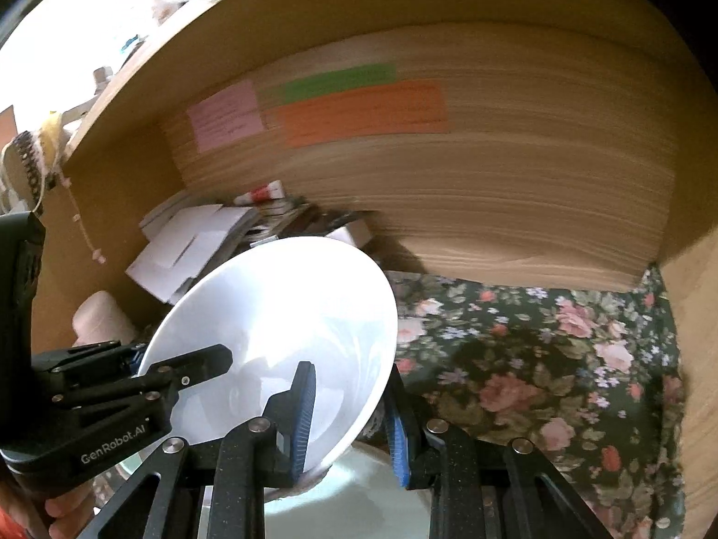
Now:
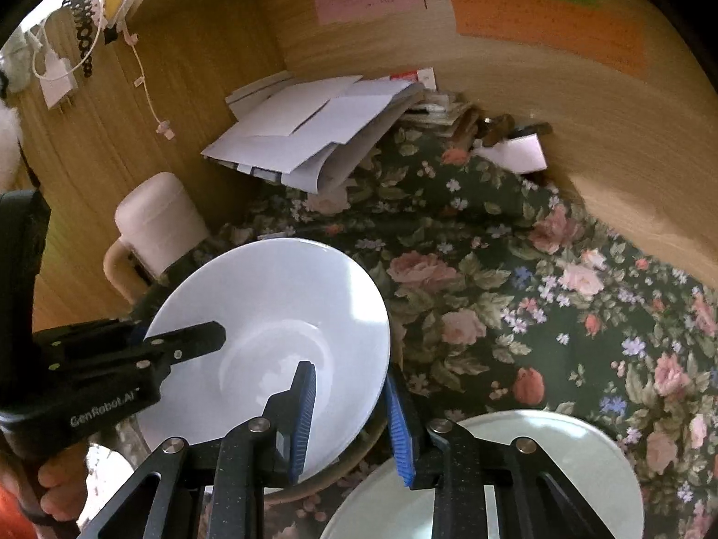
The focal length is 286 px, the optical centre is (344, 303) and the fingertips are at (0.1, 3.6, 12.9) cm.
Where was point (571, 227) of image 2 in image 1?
[394, 288]
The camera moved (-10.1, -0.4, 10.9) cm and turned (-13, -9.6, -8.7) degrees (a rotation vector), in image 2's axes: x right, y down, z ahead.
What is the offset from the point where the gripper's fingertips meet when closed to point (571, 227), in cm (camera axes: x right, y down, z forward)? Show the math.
Same point in image 1: (394, 288)
Lens distortion: too large to triangulate
Depth by eye ≈ 21.0 cm
Right of the camera ≈ 22.7 cm
Down from the camera ≈ -7.6 cm
From the fingertips = (right, down, depth) - fingertips = (22.7, -7.6, 21.0) - (0.1, 3.6, 12.9) = (22.6, -11.2, 8.1) cm
Would the fingertips close on that exact spot? no
